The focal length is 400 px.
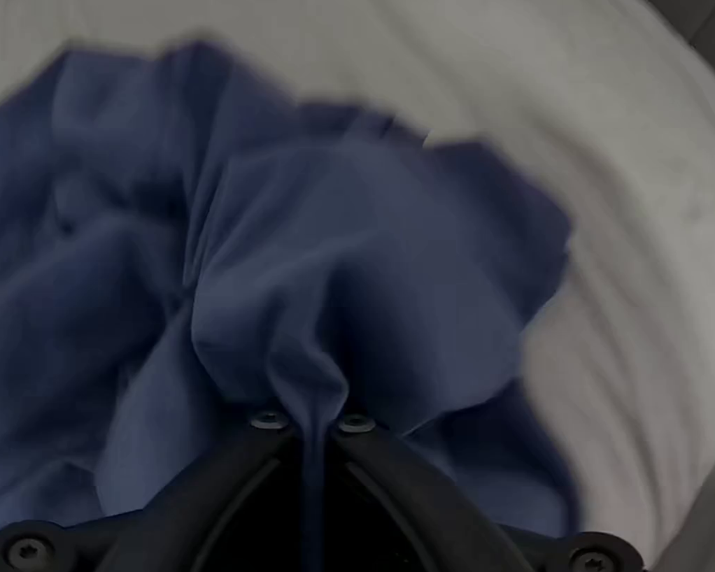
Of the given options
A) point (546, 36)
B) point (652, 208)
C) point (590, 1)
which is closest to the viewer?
point (652, 208)

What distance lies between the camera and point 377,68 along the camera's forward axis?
234 millimetres

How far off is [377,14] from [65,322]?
29.5 centimetres

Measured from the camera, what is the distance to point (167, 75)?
137 millimetres

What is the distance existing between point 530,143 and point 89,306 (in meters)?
0.267

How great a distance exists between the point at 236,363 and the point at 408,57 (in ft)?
0.786

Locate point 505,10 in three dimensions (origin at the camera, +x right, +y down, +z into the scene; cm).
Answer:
(15.9, -27.1, 32.1)

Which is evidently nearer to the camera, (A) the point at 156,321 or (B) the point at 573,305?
(A) the point at 156,321

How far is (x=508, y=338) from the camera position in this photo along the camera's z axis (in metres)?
0.136

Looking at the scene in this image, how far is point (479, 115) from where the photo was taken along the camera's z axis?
0.789 ft

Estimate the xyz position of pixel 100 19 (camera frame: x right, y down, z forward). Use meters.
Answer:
(-0.177, -0.179, 0.192)

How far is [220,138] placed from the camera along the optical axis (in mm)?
137

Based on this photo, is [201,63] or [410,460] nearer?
[410,460]

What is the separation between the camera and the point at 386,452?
82 millimetres

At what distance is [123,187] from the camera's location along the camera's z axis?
130 mm

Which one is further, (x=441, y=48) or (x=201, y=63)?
(x=441, y=48)

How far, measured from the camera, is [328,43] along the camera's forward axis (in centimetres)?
23.3

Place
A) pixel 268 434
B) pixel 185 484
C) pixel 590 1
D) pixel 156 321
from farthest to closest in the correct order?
1. pixel 590 1
2. pixel 156 321
3. pixel 268 434
4. pixel 185 484

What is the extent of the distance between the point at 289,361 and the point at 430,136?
0.559 feet

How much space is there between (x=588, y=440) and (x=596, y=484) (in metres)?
0.024

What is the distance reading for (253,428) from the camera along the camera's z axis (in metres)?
0.090

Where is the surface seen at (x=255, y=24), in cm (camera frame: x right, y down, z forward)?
(-6.8, -17.6, 22.4)

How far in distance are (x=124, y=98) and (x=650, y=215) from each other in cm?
35.0
